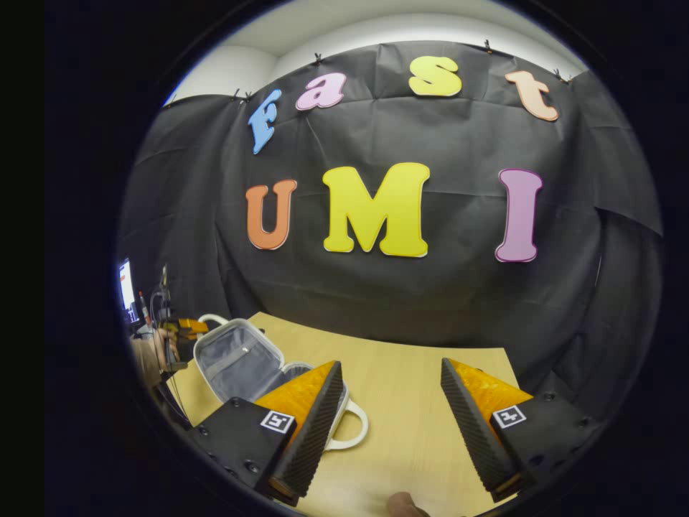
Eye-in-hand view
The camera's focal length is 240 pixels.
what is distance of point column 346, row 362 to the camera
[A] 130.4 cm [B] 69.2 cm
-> [B]
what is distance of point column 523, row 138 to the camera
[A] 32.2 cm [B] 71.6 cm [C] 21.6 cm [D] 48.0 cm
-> [D]
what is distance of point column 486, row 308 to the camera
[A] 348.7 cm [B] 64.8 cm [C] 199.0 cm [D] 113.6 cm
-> [B]
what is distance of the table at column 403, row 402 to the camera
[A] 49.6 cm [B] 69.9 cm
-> [A]
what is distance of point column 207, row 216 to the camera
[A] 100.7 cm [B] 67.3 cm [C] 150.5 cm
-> [A]
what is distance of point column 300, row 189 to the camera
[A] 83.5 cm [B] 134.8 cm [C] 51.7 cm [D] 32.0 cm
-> [A]
